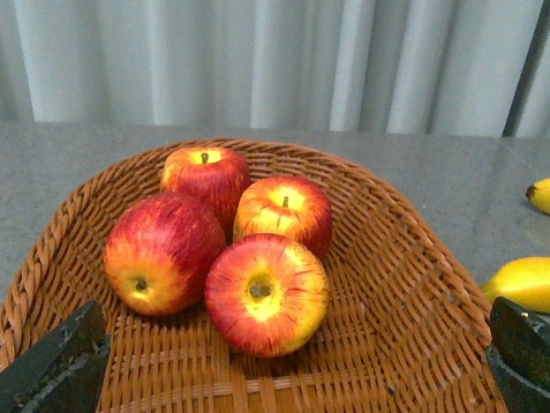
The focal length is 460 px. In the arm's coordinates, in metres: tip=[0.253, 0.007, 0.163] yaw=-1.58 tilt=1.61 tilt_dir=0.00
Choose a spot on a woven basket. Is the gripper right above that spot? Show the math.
Woven basket: at (390, 395)
Where the gripper would land: below the picture
Offset right in the picture ≈ 0.073 m
Offset up in the picture ≈ 0.094 m
Picture right, in the arm's axes = (cos(yaw), sin(yaw)) = (cos(-1.58), sin(-1.58)) = (-0.009, -1.000)
Picture up, in the arm's axes = (-sin(yaw), cos(yaw)) = (1.000, -0.009)
Move = offset right × picture right + offset up × picture up = 0.073 × (-0.009, -1.000) + 0.094 × (1.000, -0.009) = (0.093, -0.074) m
Target = tip + move = (0.253, 0.007) + (0.093, -0.074) = (0.346, -0.067) m
Length of the move = √(0.093² + (-0.074)²) = 0.119 m
Lined up (within 0.02 m)? 0.119 ≥ 0.02, so no
